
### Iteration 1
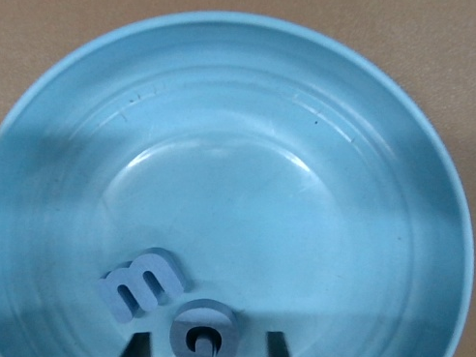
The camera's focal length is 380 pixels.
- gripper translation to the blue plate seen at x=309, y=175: 0.043 metres to the right, then 0.076 metres up, then 0.000 metres back

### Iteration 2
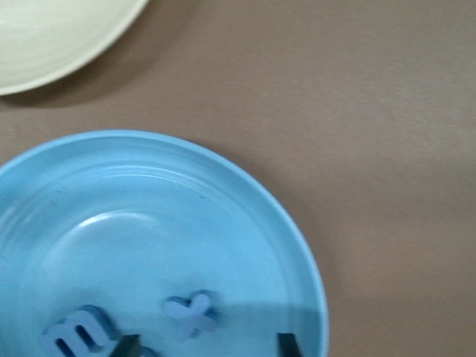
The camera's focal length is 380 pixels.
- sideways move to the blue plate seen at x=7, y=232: 0.105 metres to the left
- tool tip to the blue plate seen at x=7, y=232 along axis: 0.035 metres
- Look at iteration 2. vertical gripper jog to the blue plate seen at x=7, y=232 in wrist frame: 0.047 metres up
